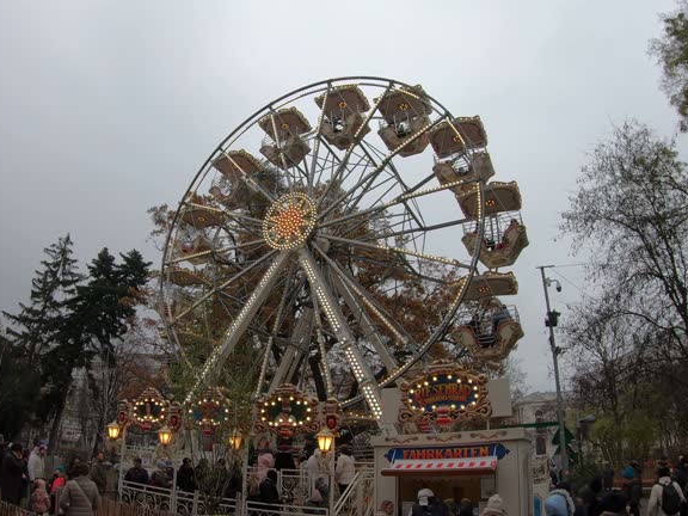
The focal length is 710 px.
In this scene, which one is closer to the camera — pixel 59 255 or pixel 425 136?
pixel 425 136

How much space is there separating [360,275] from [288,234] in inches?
222

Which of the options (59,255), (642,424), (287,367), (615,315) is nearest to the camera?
(615,315)

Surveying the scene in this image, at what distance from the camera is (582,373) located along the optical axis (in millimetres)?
29360

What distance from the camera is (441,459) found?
13872mm

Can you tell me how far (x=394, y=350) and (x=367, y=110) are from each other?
30.0 feet

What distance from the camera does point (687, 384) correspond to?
21514 mm

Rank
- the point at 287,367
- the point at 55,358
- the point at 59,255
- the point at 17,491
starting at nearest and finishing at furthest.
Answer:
the point at 17,491, the point at 287,367, the point at 55,358, the point at 59,255

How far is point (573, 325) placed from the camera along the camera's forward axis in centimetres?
2201

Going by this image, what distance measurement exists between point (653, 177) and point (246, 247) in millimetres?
13725

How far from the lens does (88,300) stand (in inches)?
1622

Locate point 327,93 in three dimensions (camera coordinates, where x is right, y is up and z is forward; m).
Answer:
(-0.58, 5.79, 24.94)

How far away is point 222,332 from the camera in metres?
25.0

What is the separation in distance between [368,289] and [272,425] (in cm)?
1017

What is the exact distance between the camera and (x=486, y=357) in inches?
767

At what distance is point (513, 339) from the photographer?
63.7 feet

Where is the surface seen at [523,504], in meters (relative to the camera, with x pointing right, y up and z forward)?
(3.27, -4.50, 13.11)

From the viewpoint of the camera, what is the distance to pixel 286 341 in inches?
950

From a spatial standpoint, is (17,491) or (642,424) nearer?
(17,491)

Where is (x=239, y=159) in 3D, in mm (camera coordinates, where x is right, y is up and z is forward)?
(-3971, 3742, 26692)

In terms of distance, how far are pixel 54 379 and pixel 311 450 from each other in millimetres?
21966

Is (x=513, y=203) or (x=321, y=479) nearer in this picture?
(x=321, y=479)

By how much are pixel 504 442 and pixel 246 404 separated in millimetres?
5168
